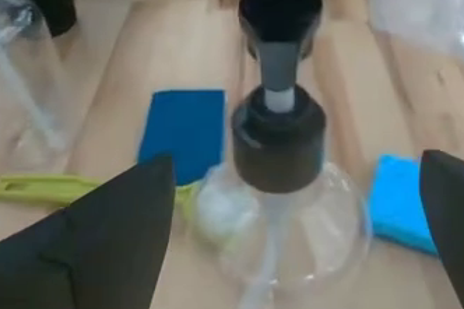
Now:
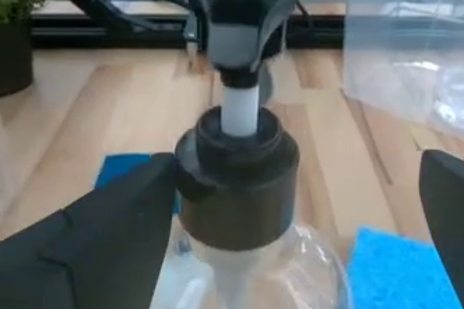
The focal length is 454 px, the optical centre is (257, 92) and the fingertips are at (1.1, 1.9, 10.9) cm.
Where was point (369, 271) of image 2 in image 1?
[389, 191]
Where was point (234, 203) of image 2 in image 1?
[275, 160]
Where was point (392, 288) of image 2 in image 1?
[408, 206]
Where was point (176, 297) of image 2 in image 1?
[234, 221]
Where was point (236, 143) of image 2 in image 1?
[278, 118]
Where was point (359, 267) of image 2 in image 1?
[381, 188]
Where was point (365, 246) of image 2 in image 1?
[386, 171]
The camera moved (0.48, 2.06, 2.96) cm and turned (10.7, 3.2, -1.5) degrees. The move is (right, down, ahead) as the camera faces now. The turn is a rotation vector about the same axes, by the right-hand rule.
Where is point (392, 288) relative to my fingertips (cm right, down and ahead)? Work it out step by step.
Same point in image 1: (408, 206)
Lens distortion: small, but the point shifts too little to triangulate reliably
Depth by eye ≈ 25.2 cm
Right of the camera = (x - centre x) · depth / focal length = (392 - 257) · 25.2 / 454 = 7.5 cm
Down from the camera = (y - centre y) · depth / focal length = (288 - 92) · 25.2 / 454 = 10.9 cm
Offset = (right, down, depth) - fingertips = (7.5, 10.9, 25.2) - (1.1, 1.9, 10.9) = (6.4, 9.0, 14.3) cm
Would the fingertips close on that exact spot? no
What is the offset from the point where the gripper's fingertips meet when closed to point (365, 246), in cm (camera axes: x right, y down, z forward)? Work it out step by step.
Same point in image 1: (386, 171)
Lens distortion: small, but the point shifts too little to triangulate reliably
Depth by eye ≈ 27.6 cm
Right of the camera = (x - centre x) · depth / focal length = (365 - 257) · 27.6 / 454 = 6.6 cm
Down from the camera = (y - centre y) · depth / focal length = (246 - 92) · 27.6 / 454 = 9.4 cm
Offset = (right, down, depth) - fingertips = (6.6, 9.4, 27.6) - (1.1, 1.9, 10.9) = (5.5, 7.5, 16.7) cm
Would the fingertips close on that exact spot? no
